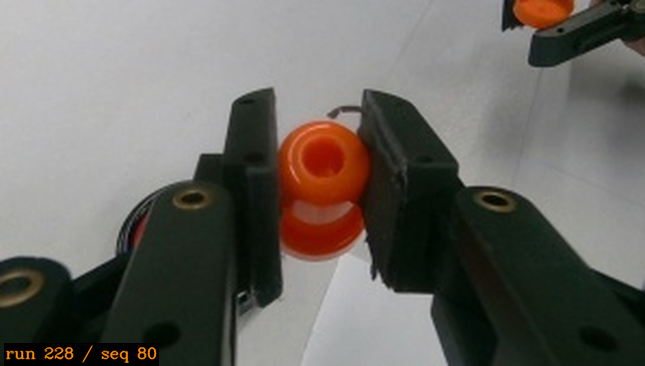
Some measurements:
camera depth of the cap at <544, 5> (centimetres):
24.4
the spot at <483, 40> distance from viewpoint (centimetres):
35.4
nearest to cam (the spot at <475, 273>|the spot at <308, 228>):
spot at <475, 273>
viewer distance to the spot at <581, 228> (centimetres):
26.1
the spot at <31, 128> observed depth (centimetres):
23.4
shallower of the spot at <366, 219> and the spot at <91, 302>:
spot at <91, 302>
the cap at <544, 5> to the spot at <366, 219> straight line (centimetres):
20.1
